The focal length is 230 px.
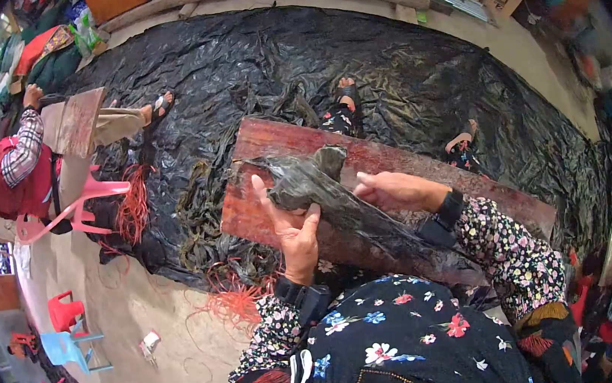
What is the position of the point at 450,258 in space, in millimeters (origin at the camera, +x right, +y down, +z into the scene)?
(295, 136, 391)

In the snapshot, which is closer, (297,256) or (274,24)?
(297,256)

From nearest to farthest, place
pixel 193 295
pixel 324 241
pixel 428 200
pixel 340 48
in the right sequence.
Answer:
pixel 428 200 → pixel 324 241 → pixel 193 295 → pixel 340 48

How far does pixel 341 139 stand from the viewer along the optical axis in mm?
435

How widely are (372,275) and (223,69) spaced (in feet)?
3.60

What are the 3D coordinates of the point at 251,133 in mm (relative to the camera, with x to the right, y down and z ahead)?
(-112, -119, 458)

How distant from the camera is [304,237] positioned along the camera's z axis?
0.32 meters

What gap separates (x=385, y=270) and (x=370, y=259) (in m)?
0.05

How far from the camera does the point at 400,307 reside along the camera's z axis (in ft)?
0.89

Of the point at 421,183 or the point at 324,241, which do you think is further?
the point at 324,241

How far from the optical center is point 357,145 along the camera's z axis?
0.43 metres

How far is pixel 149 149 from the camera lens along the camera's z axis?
3.157ft

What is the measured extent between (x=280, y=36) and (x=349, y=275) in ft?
3.67

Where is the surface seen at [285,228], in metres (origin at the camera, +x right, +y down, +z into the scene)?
(-0.030, 0.053, 0.331)

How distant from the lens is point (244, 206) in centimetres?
46.5

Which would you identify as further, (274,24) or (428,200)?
(274,24)

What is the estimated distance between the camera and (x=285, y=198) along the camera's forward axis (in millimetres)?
321

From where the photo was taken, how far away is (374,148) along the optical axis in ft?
1.40

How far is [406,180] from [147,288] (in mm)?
1188

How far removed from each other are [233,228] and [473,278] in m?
0.58

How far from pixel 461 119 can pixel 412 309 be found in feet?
3.17

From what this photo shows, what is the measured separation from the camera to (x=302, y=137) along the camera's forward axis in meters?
0.45

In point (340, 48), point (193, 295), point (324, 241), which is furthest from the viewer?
point (340, 48)
